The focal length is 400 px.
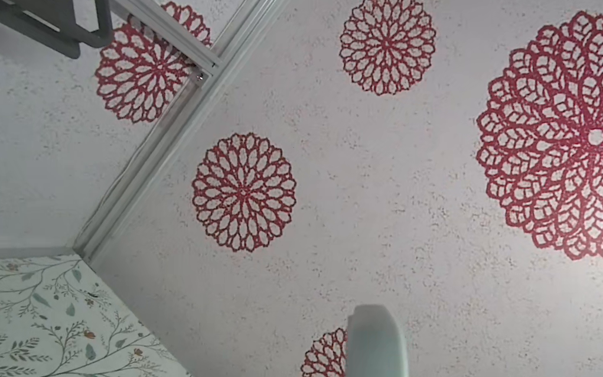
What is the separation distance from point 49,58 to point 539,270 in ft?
2.511

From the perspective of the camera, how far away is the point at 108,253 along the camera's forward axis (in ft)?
2.832

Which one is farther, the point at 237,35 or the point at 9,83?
the point at 237,35

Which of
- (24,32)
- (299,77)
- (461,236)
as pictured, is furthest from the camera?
(299,77)

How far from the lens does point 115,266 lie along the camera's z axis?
85.6 centimetres

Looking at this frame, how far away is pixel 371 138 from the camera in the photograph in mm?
717

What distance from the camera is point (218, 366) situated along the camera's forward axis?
763mm

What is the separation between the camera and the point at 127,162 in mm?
828

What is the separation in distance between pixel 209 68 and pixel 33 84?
0.260 meters

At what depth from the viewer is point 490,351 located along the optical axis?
1.985 ft

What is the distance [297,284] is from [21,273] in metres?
0.415

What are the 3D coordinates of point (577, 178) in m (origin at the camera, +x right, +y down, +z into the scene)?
(0.453, -0.018, 0.594)

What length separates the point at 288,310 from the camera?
73.2cm

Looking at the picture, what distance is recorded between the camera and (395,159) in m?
0.699

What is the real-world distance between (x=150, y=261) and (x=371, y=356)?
32.64 inches

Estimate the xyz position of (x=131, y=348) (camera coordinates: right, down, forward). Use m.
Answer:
(-0.269, 0.247, 0.675)

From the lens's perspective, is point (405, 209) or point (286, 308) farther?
point (286, 308)

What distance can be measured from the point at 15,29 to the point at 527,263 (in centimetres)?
69.8

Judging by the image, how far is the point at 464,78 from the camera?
0.676m

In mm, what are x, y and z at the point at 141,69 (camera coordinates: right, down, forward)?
(-246, -171, 725)

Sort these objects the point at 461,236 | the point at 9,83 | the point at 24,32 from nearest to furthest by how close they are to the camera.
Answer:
the point at 24,32
the point at 9,83
the point at 461,236

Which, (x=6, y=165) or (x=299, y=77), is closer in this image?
(x=6, y=165)

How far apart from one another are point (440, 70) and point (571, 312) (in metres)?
0.445
